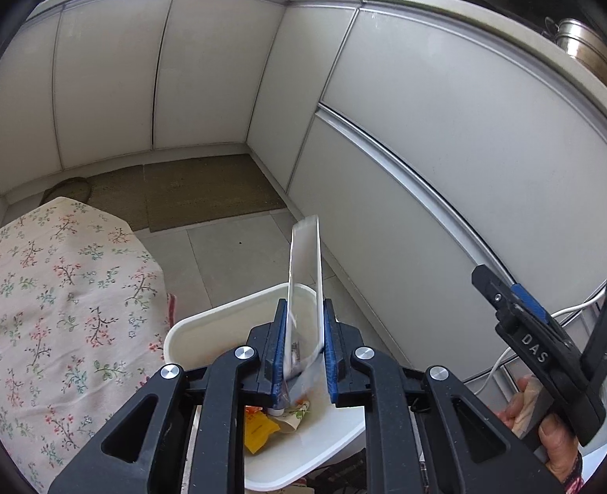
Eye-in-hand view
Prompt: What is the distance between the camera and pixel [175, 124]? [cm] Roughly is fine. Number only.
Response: 72

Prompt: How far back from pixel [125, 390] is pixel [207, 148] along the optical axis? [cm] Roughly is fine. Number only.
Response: 73

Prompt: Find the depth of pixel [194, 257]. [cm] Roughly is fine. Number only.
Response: 62

